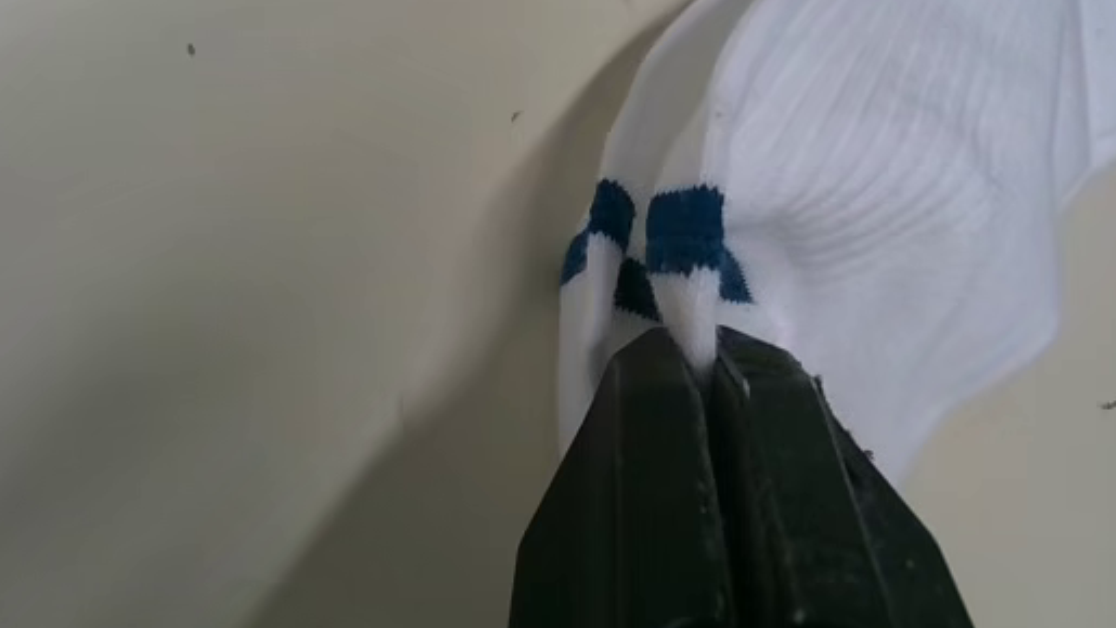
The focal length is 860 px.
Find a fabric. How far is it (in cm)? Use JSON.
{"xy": [850, 146], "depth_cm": 11.9}
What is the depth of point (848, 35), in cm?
13.1
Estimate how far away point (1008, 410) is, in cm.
15.8
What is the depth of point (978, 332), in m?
0.13
